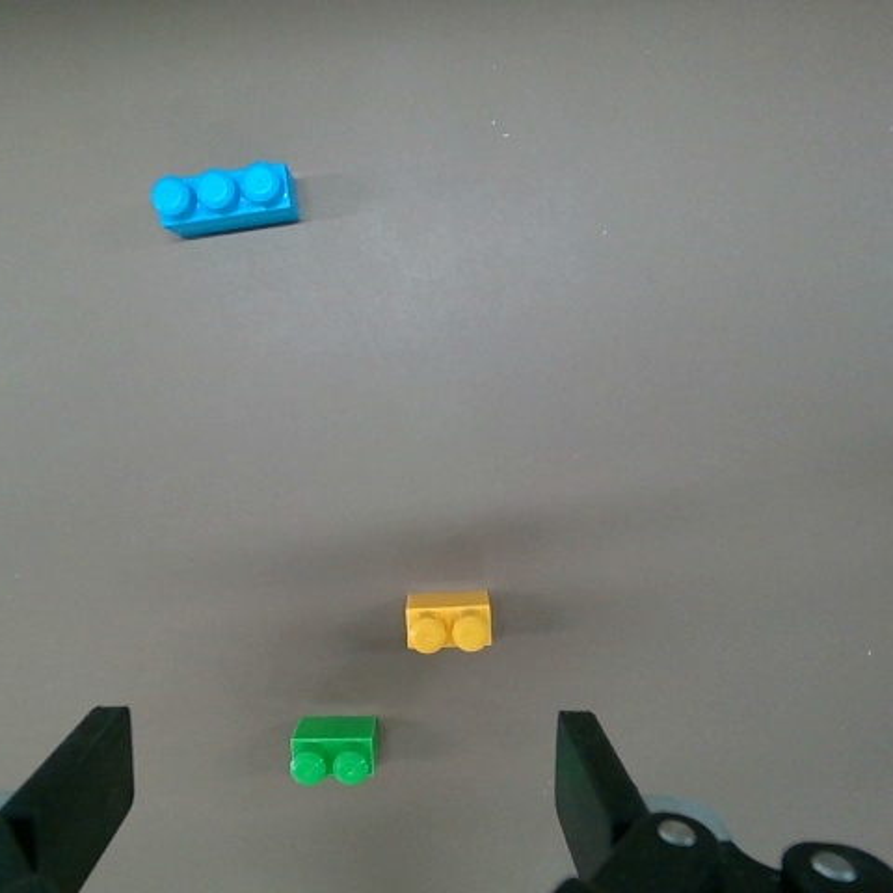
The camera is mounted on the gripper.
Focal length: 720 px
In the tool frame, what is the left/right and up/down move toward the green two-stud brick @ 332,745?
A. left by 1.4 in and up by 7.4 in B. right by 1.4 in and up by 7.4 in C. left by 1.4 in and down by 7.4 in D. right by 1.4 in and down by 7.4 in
C

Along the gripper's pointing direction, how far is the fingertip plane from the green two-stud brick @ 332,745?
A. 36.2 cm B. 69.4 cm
A

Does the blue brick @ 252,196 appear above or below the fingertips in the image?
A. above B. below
A

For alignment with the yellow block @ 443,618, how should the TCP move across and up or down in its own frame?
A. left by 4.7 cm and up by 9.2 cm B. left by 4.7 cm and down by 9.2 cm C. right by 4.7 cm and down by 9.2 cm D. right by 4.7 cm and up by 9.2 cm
C

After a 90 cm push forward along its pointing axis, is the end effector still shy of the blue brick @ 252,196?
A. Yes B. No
B

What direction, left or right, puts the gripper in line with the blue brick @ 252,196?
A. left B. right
A

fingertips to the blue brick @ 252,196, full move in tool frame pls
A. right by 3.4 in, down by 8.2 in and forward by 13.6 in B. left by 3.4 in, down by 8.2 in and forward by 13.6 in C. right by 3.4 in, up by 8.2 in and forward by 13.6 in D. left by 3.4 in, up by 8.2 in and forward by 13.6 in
D

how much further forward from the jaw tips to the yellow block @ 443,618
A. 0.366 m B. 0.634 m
A

